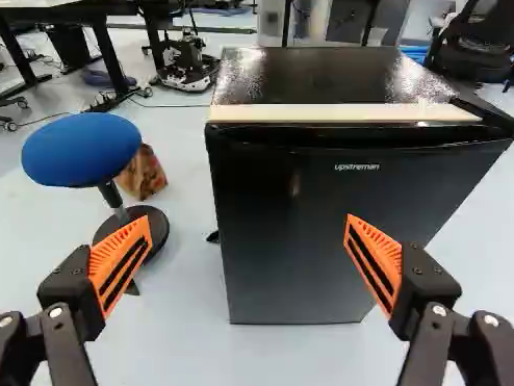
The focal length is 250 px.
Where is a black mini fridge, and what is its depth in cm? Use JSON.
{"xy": [339, 76], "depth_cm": 50.3}
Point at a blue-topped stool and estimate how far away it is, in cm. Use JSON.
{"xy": [81, 151], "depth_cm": 66.0}
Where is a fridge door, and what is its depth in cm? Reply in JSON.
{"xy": [318, 232], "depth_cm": 50.4}
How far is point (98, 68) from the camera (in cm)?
283.8
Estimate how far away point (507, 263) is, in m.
1.008
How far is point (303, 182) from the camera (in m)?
0.412
